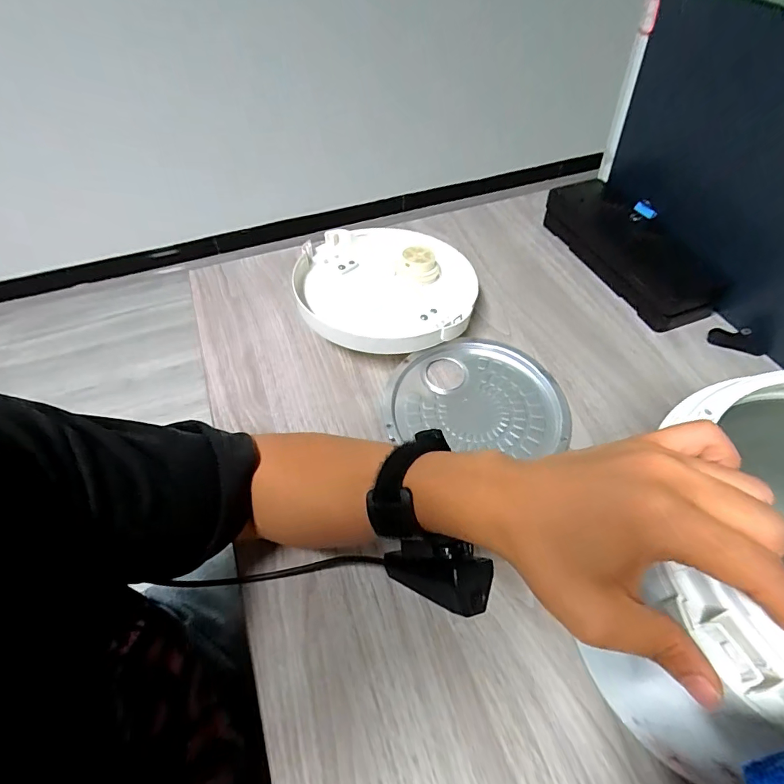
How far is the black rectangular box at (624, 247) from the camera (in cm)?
58.0
